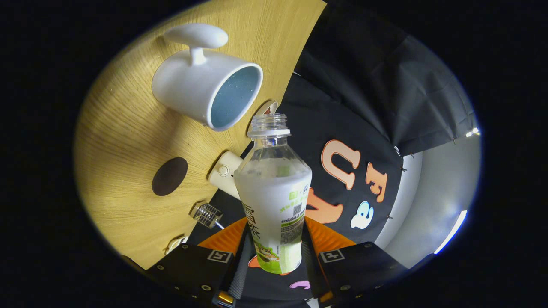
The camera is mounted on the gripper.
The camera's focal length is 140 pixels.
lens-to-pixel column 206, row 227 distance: 53.9 centimeters
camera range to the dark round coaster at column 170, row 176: 18.8 centimeters
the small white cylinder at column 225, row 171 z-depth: 36.3 centimeters
